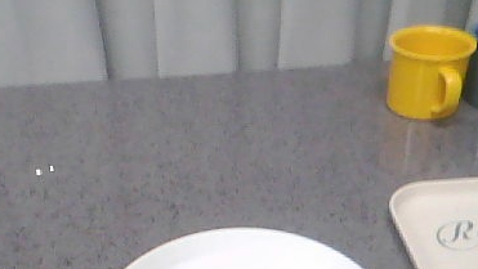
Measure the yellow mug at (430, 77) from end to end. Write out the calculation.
Actual size: about 9.2 cm
Opposite edges: (429, 119), (433, 26)
Apparent size = sqrt((433 - 429)^2 + (119 - 26)^2) = 93 px
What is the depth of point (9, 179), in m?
0.562
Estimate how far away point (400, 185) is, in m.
0.522
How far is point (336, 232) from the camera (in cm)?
47.9
